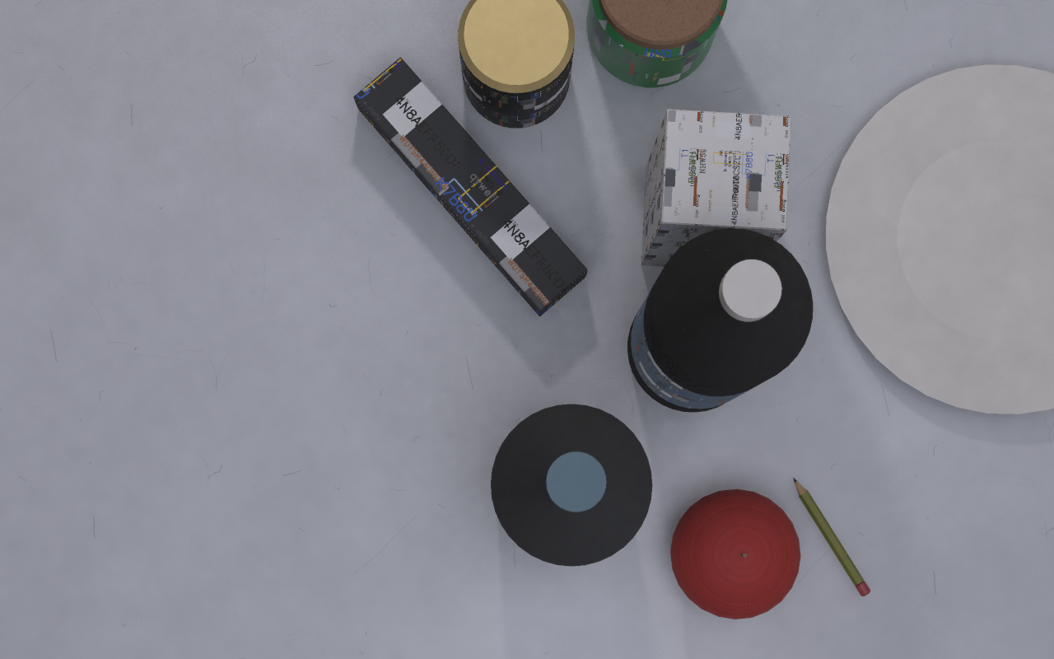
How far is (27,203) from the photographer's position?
121.3 cm

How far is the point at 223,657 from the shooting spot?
1181 millimetres

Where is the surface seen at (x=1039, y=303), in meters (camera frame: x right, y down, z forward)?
(0.349, -0.018, 1.206)

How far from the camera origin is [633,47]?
44.77 inches

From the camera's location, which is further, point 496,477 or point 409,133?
point 409,133

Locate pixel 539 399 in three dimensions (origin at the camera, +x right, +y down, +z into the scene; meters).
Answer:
(0.009, 0.048, 1.201)

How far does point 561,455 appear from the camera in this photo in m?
0.886

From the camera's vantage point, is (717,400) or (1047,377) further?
(1047,377)

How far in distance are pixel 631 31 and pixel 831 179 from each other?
193 millimetres

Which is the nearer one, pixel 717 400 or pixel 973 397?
pixel 717 400

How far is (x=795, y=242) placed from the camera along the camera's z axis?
1213mm

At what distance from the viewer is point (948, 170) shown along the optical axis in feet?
3.986

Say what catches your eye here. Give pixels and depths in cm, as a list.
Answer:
- pencil (832, 539): 118.5 cm

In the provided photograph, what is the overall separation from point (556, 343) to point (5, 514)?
0.388 meters

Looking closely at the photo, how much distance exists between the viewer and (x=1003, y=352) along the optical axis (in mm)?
1199

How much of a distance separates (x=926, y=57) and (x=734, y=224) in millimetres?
276

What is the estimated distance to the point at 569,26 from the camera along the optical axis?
1117 mm

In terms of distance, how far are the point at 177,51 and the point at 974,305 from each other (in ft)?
1.883
